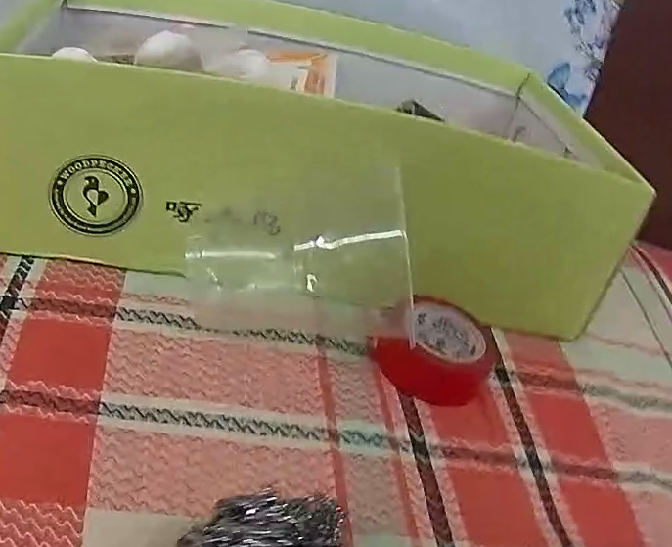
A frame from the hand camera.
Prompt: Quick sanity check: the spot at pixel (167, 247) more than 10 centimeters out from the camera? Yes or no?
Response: yes

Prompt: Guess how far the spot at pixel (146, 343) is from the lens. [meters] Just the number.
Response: 0.256

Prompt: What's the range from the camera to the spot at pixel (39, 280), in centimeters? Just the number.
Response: 26.9

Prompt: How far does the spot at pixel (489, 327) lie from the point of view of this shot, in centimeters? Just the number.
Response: 33.3

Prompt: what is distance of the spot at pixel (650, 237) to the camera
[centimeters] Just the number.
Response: 51.4

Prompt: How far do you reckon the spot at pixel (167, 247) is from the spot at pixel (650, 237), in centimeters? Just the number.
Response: 38.1

